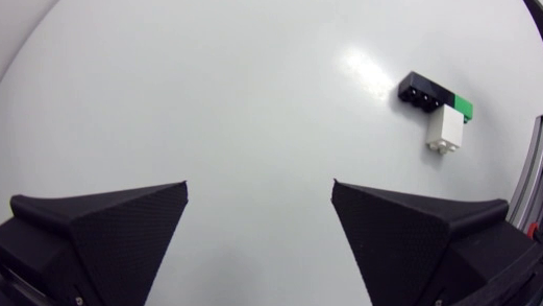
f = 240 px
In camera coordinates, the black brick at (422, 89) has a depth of 20.1 cm.
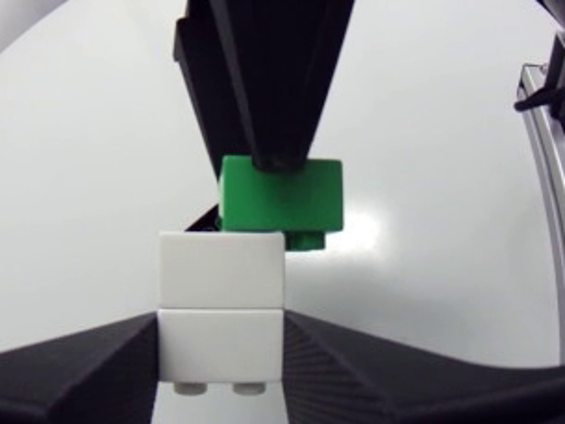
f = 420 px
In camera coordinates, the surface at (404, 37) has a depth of 41.4 cm.
